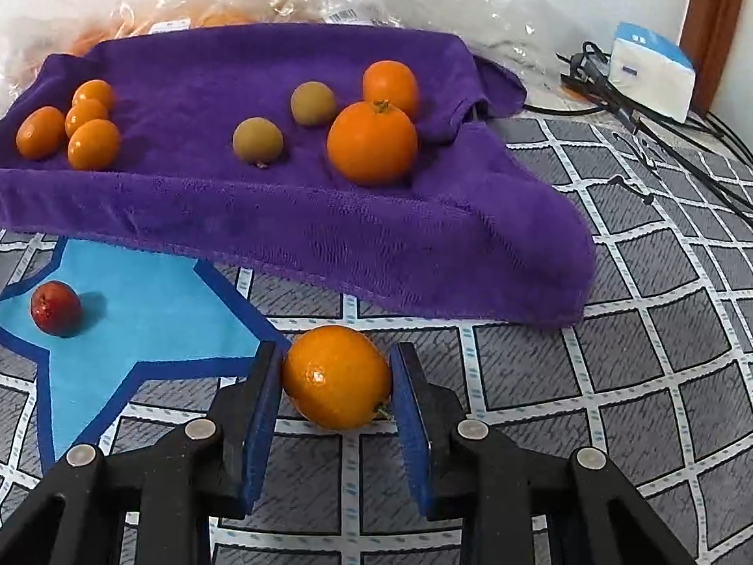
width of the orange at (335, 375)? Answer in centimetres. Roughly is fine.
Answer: 3 centimetres
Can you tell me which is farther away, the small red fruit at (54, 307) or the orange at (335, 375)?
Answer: The small red fruit
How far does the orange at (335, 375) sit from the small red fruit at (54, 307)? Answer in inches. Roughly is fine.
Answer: 5 inches
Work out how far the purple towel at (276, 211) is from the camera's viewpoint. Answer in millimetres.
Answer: 141 millimetres
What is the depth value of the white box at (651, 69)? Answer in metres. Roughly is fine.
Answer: 0.25 metres
